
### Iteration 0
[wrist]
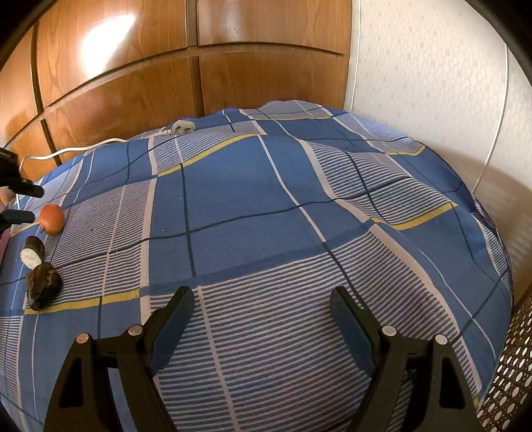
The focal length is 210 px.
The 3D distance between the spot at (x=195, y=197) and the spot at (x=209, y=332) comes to 0.123 m.
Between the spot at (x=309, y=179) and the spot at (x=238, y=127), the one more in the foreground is the spot at (x=309, y=179).
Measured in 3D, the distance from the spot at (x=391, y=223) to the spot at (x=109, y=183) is 0.316 m.
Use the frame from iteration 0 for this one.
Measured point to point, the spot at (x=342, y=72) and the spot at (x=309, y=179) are 0.438 m apart.

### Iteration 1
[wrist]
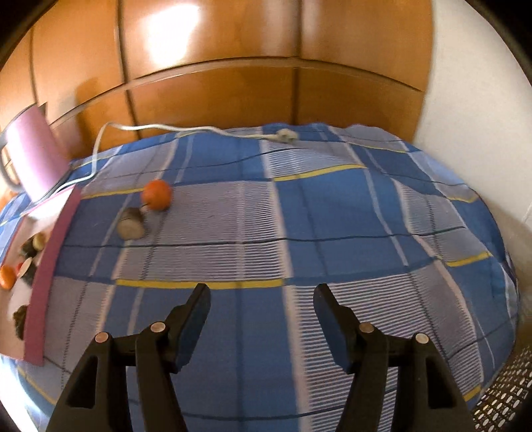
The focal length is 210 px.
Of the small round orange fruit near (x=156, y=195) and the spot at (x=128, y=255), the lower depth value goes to the spot at (x=128, y=255).
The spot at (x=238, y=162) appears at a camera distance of 0.287 m.
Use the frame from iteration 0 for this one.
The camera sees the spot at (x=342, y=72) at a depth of 0.377 m.
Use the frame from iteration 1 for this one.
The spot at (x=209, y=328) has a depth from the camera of 0.136 m.
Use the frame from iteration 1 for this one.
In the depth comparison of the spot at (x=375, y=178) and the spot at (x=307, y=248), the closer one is the spot at (x=307, y=248).
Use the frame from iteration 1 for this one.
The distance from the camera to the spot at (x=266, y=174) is 0.270 m.
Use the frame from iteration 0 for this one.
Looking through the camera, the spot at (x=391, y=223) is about 0.155 m away.
